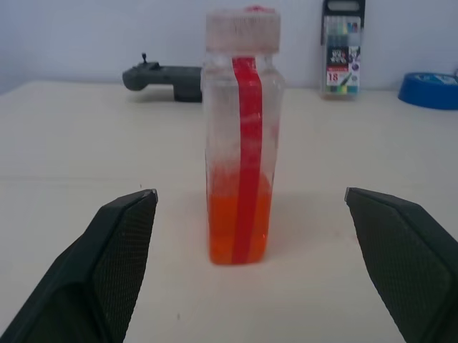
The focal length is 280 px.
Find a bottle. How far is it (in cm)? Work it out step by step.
Pixel: (242, 83)
Opposite edges: (207, 137), (278, 134)
Size in the image = sqrt((278 - 207)^2 + (137 - 134)^2) = 71 px
Physical size ≈ 4.0 cm
Distance = focal length * physical size / size in the image = 280 * 4.0 / 71 = 15.8 cm
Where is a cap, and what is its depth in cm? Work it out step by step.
Pixel: (248, 31)
Opposite edges: (206, 30), (280, 30)
Size in the image = 280 - 206 = 74 px
Physical size ≈ 3.8 cm
Distance = focal length * physical size / size in the image = 280 * 3.8 / 74 = 14.4 cm
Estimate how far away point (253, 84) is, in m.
0.143
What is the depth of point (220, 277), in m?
0.197
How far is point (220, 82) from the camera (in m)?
0.145
